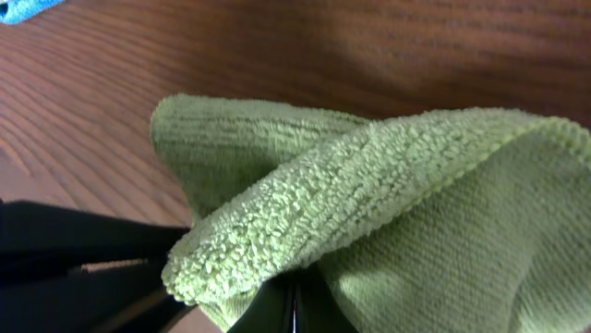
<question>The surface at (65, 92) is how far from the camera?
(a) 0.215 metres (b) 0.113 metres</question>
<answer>(a) 0.215 metres</answer>
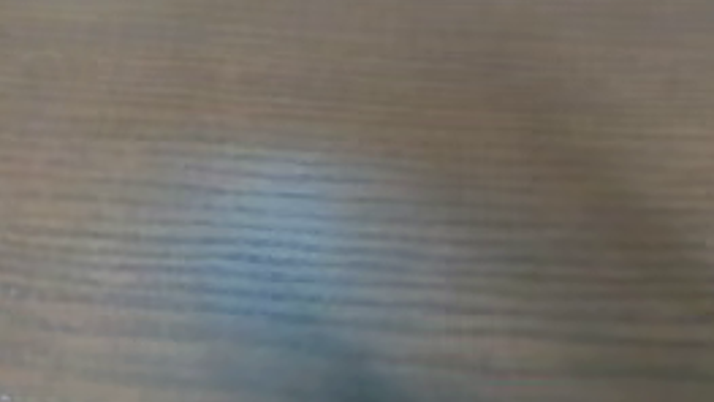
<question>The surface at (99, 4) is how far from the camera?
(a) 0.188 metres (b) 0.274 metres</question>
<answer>(b) 0.274 metres</answer>
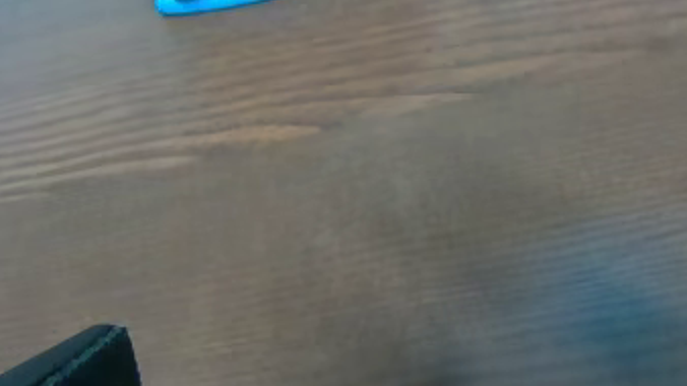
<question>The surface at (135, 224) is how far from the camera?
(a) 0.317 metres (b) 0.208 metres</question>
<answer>(a) 0.317 metres</answer>
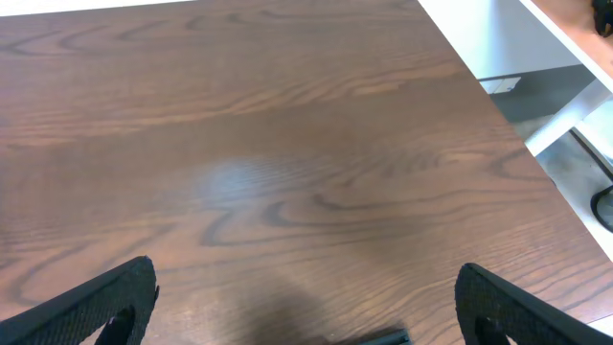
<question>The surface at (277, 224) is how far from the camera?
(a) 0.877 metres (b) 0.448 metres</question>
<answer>(b) 0.448 metres</answer>
